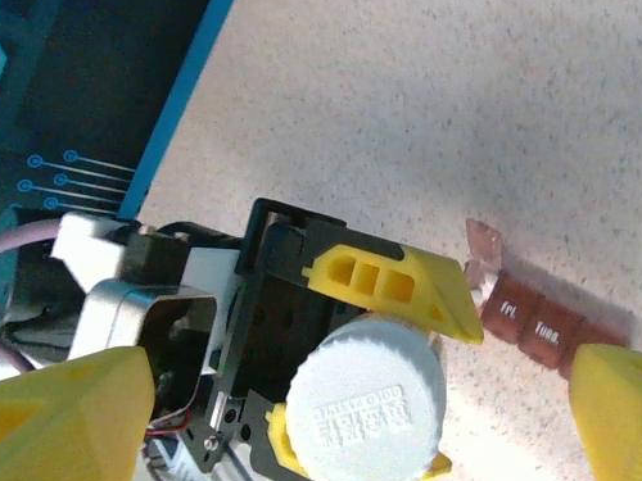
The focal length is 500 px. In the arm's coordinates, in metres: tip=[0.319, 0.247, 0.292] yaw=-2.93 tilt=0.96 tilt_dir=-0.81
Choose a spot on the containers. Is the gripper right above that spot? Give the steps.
Containers: at (543, 321)
Where the gripper would land: (634, 352)
Error right in the image ≈ -0.046 m
Error up in the image ≈ 0.020 m
Image right, in the arm's axes = (cos(yaw), sin(yaw)) = (cos(-2.93), sin(-2.93)) = (-0.978, -0.210)
Image up, in the arm's axes = (-sin(yaw), cos(yaw)) = (0.210, -0.978)
Move = error right × image right + error up × image up = -0.046 × (-0.978, -0.210) + 0.020 × (0.210, -0.978) = (0.049, -0.010) m
New position = tip + move = (0.319, 0.247) + (0.049, -0.010) = (0.368, 0.237) m
Length of the move = √(0.049² + (-0.010)²) = 0.050 m
Lined up (within 0.02 m)? 0.050 ≥ 0.02, so no
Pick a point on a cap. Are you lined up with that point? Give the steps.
Cap: at (364, 404)
Where the gripper would land: (634, 352)
Error right in the image ≈ -0.023 m
Error up in the image ≈ -0.009 m
Image right, in the arm's axes = (cos(yaw), sin(yaw)) = (cos(-2.93), sin(-2.93)) = (-0.978, -0.210)
Image up, in the arm's axes = (-sin(yaw), cos(yaw)) = (0.210, -0.978)
Move = error right × image right + error up × image up = -0.023 × (-0.978, -0.210) + (-0.009) × (0.210, -0.978) = (0.021, 0.014) m
New position = tip + move = (0.319, 0.247) + (0.021, 0.014) = (0.340, 0.261) m
Length of the move = √(0.021² + 0.014²) = 0.025 m
Lined up (within 0.02 m)? 0.025 ≥ 0.02, so no
